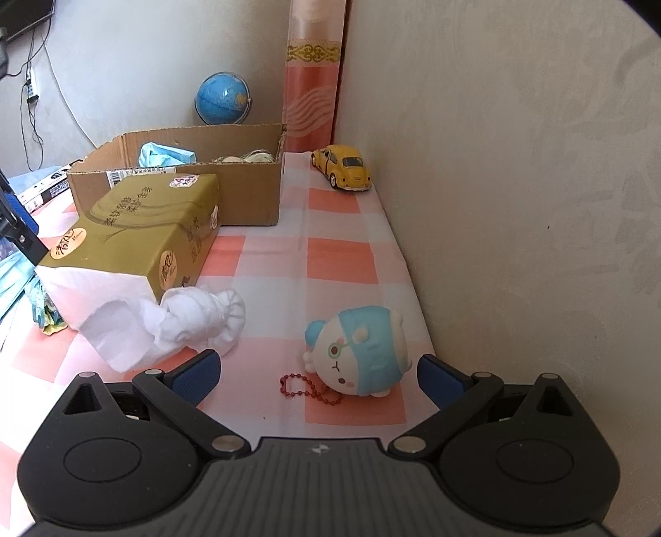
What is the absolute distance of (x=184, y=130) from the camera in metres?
0.324

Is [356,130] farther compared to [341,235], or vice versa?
[356,130]

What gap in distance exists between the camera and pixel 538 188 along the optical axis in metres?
0.108

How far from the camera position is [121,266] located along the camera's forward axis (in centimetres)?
13.9

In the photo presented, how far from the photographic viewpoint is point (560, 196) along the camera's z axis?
0.094 m

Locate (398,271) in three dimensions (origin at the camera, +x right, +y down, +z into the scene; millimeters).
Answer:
(64, -10, 252)

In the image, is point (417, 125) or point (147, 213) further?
point (417, 125)

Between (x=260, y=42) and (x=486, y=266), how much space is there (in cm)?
122.2

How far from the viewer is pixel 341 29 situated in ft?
1.989

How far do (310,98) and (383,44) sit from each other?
0.452m

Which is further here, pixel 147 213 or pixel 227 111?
pixel 227 111

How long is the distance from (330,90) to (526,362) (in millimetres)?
834

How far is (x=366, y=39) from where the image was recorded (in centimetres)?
42.7

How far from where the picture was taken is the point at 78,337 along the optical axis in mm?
164

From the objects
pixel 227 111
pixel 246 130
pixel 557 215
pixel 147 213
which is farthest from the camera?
pixel 227 111

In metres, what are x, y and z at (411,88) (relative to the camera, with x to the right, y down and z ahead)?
(0.087, -0.191, 0.249)

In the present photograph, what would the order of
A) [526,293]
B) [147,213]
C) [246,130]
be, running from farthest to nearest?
[246,130] → [147,213] → [526,293]

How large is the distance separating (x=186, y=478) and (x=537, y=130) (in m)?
0.171

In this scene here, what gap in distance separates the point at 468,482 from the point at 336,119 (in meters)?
0.901

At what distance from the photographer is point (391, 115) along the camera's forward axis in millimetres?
312

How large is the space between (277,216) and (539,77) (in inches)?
9.36

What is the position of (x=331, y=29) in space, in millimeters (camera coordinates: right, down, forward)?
(25, -663, 601)

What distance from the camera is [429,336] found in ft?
0.664
